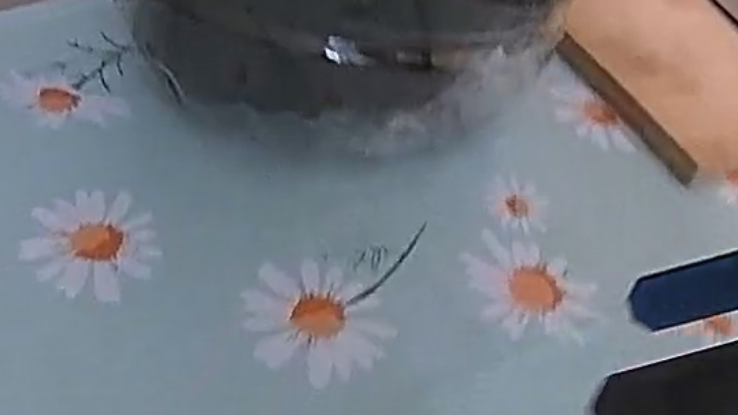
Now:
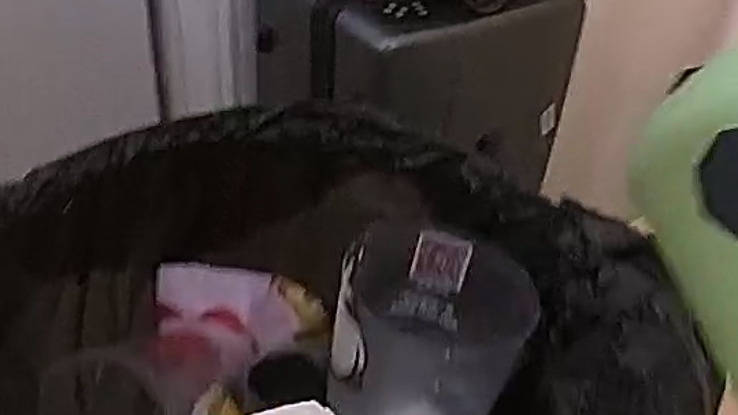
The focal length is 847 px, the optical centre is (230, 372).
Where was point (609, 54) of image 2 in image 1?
out of view
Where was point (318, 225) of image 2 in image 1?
out of view
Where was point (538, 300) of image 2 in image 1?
out of view
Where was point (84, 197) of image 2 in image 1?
out of view
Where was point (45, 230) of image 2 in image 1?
out of view
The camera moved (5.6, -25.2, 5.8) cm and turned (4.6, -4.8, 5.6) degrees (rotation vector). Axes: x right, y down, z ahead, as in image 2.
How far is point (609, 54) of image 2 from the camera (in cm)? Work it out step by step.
In image 1: out of view, so can't triangulate
Depth by eye ≈ 102.3 cm
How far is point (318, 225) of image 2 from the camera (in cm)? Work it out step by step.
In image 1: out of view, so can't triangulate
Depth by eye ≈ 35.9 cm
